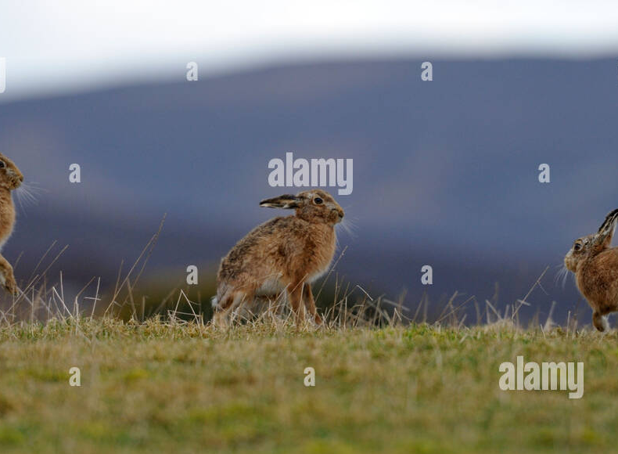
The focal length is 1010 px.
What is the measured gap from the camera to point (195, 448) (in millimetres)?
6470

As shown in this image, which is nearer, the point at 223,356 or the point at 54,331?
the point at 223,356

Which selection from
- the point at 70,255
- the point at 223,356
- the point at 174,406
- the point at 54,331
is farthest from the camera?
the point at 70,255

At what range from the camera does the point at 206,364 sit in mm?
8975

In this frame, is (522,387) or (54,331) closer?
(522,387)

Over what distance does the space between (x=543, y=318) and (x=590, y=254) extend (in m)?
1.73

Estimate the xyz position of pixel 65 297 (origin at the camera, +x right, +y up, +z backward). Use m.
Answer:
(-3.26, -0.94, -13.49)

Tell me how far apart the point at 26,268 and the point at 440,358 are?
34912 millimetres

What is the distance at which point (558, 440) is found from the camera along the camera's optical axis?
662cm

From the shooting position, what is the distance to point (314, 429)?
6.86m

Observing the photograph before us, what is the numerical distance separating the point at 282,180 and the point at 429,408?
6.53 metres

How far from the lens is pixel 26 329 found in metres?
11.6

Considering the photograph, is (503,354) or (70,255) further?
(70,255)

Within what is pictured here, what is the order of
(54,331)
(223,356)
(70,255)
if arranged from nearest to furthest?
1. (223,356)
2. (54,331)
3. (70,255)

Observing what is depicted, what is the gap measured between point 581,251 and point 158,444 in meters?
7.27

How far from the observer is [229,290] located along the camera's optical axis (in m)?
12.2

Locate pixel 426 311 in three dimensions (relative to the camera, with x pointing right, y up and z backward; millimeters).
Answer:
(1545, -1114, -13251)

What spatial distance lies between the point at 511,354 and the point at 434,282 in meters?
49.3

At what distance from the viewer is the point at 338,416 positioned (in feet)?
23.2

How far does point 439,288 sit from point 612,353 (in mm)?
46087

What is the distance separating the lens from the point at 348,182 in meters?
13.3

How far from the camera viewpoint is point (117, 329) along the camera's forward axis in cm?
1142

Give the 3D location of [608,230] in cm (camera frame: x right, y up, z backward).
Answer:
(359, -4, -1208)
